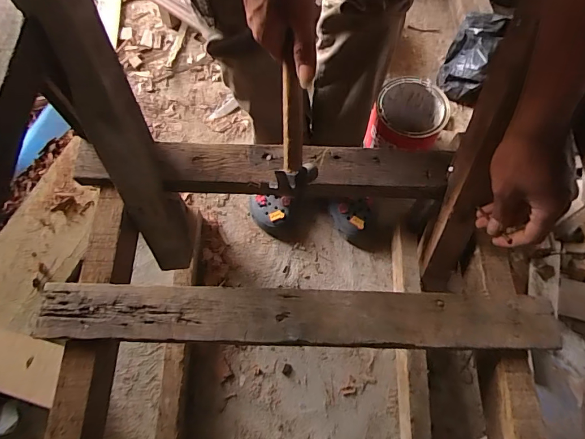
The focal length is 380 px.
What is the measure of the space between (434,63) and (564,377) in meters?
0.800

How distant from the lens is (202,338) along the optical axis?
40.7 centimetres

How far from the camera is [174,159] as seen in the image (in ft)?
1.585

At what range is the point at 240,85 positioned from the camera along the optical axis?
0.583 meters

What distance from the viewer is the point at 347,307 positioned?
1.391 feet

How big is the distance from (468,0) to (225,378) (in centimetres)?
114.1

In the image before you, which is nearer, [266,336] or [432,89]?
[266,336]

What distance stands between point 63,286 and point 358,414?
1.822ft

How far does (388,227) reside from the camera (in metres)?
0.834

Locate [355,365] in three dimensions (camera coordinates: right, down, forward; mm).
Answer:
(124, 287, 744)

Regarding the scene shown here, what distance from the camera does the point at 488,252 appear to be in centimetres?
46.7

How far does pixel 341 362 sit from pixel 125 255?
1.533 feet

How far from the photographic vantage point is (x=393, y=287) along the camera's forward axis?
78.9cm

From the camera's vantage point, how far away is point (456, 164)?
0.463 m

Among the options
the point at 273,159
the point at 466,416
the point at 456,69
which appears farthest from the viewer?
the point at 456,69

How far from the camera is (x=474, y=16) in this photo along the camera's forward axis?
0.892 metres

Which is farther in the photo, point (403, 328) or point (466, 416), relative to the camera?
point (466, 416)

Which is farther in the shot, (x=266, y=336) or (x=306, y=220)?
(x=306, y=220)

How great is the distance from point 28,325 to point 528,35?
2.997ft

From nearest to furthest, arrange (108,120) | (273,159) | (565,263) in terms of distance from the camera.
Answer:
(108,120) → (273,159) → (565,263)

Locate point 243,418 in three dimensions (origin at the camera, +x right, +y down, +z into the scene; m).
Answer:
(-0.092, 0.372, 0.708)

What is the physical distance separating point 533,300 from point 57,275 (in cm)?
82.7

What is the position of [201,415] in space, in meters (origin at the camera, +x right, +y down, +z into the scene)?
(-0.168, 0.361, 0.698)
